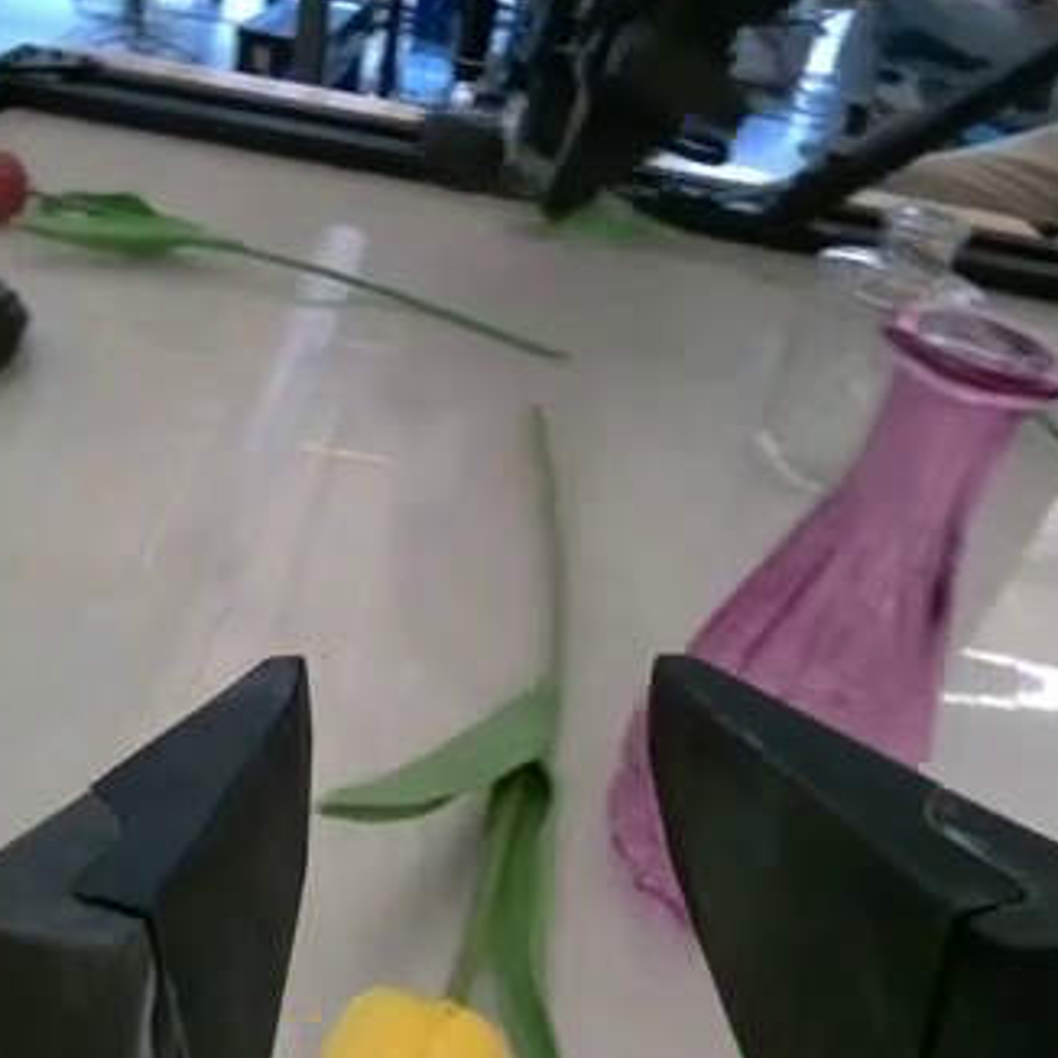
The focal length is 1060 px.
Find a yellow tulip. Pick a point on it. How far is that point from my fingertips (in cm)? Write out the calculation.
Where the fingertips would meet: at (481, 711), depth ~ 11.0 cm
Yellow tulip: at (423, 1046), depth ~ 19.3 cm
Ahead = object depth - fingertip depth = 19.3 - 11.0 = 8.3 cm
Right of the fingertips ~ -0.3 cm
Down from the fingertips ~ 7.6 cm
Total distance = sqrt(ahead**2 + right**2 + down**2) = sqrt(8.3**2 + (-0.3)**2 + 7.6**2) = 11.3 cm
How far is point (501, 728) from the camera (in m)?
0.267
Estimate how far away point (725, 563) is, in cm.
38.0
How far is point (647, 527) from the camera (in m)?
0.393
